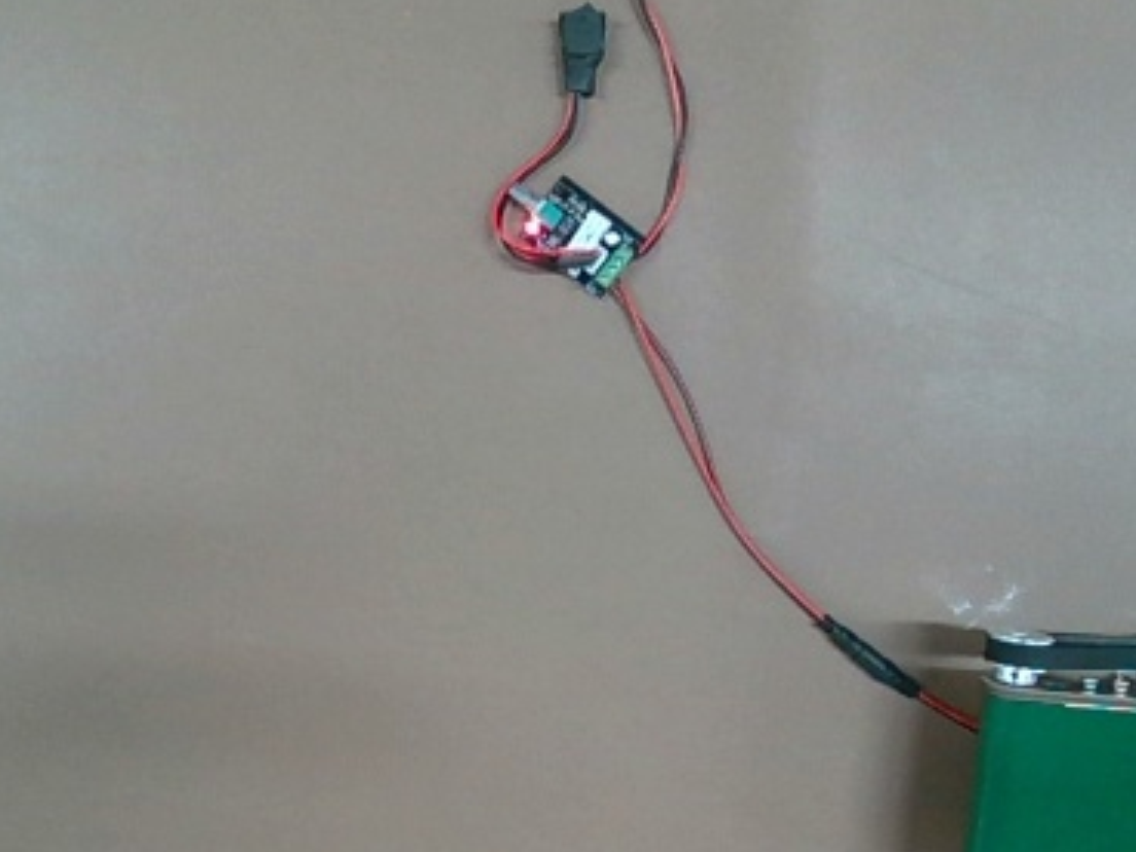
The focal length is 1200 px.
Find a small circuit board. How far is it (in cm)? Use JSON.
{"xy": [597, 245], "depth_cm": 55.3}
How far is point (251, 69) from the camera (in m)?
0.557
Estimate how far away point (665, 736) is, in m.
0.594
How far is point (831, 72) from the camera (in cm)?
55.5
